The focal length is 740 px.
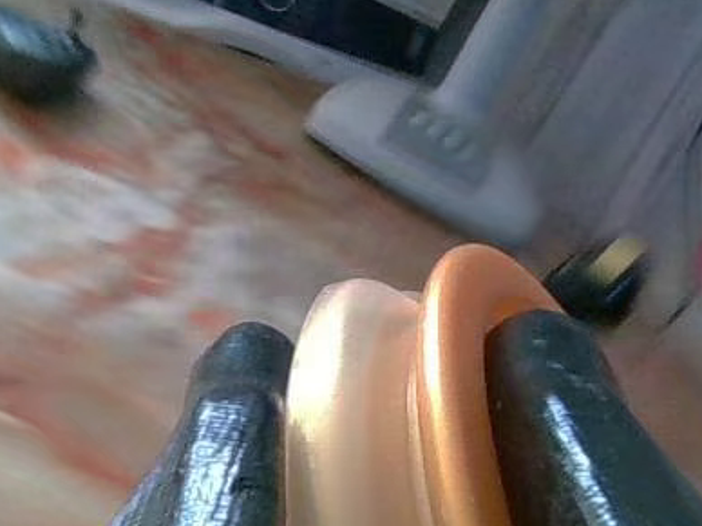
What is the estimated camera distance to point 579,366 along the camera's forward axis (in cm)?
7.6

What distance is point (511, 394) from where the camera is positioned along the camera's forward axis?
0.076 m

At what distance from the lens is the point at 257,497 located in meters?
0.065

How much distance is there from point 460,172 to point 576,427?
0.590 meters

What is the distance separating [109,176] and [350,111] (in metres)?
0.279

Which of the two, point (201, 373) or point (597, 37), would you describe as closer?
point (201, 373)

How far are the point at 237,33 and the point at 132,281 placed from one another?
55.7cm

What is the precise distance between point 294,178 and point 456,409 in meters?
0.508

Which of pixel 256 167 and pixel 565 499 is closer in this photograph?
pixel 565 499

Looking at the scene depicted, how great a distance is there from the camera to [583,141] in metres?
0.874

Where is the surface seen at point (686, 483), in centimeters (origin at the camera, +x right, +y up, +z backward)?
(2.9, -1.9, -6.2)

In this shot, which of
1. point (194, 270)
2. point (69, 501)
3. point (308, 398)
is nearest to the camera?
point (308, 398)

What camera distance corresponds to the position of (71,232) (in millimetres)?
361

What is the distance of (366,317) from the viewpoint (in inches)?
3.73

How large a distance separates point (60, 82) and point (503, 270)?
1.390 ft

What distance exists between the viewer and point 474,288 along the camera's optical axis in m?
0.099

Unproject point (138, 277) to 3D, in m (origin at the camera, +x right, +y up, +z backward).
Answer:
(-0.103, -0.007, -0.356)

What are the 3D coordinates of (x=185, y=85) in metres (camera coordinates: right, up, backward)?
(-0.142, 0.152, -0.643)

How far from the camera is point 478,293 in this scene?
0.098 m

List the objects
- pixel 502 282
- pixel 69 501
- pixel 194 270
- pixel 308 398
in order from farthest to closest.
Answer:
1. pixel 194 270
2. pixel 69 501
3. pixel 502 282
4. pixel 308 398

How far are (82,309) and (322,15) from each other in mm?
696

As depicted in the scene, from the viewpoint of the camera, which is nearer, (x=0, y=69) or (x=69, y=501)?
(x=69, y=501)

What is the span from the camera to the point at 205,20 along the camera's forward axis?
2.716ft
